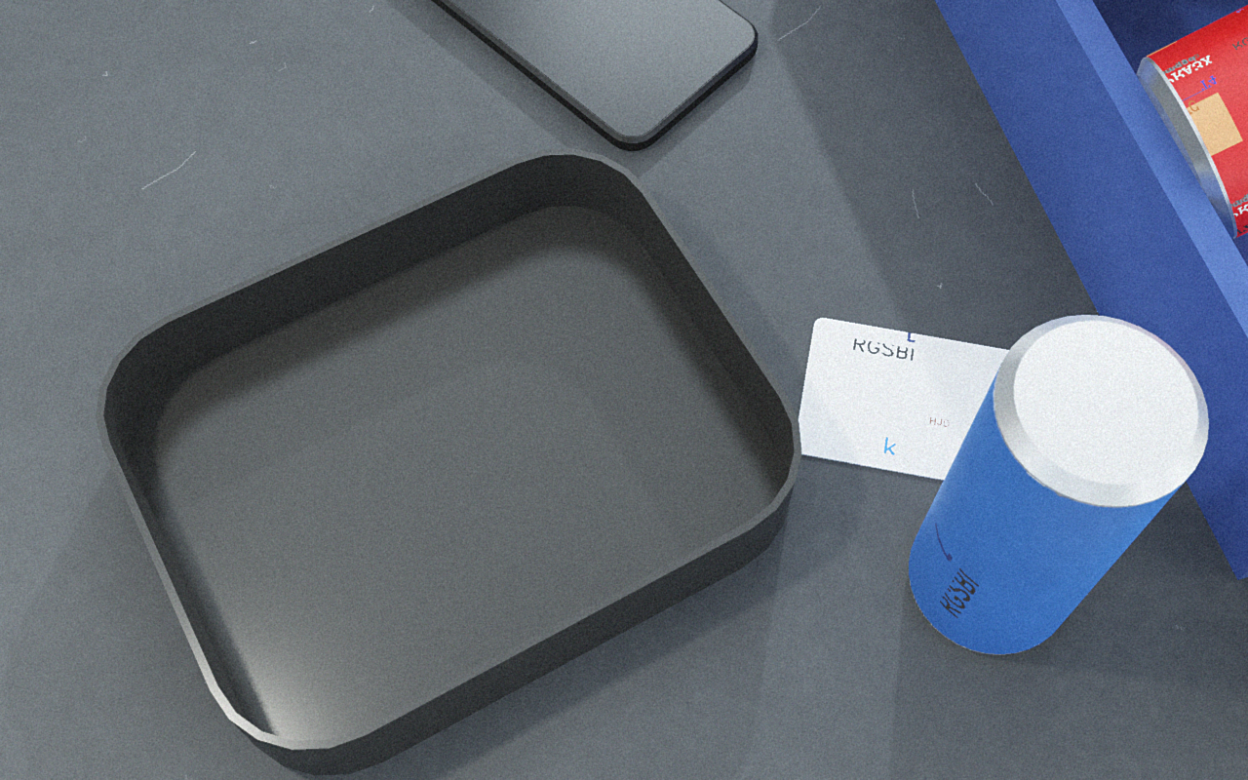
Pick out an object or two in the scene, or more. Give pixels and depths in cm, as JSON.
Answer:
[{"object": "tray", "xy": [445, 456], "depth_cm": 50.3}, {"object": "can", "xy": [1055, 480], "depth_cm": 36.0}]

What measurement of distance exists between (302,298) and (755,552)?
180 mm

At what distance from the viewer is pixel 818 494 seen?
19.70 inches

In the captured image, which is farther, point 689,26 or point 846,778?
point 689,26

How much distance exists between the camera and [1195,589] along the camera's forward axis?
48.5cm

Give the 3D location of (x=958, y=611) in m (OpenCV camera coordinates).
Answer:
(0.102, 0.068, 0.452)

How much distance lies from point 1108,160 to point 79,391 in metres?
0.36

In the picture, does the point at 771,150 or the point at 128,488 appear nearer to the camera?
the point at 128,488

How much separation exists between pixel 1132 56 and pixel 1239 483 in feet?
0.64

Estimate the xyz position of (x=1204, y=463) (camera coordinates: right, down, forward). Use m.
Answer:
(0.191, 0.024, 0.487)

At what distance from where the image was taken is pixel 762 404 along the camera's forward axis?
0.50m

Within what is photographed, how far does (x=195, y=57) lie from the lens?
583mm

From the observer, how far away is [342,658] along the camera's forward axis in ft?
1.55

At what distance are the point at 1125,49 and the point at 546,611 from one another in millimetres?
318

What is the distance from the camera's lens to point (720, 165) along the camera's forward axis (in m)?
0.56

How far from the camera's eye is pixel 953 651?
0.48m

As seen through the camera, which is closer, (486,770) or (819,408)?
(486,770)

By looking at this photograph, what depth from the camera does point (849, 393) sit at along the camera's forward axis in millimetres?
516
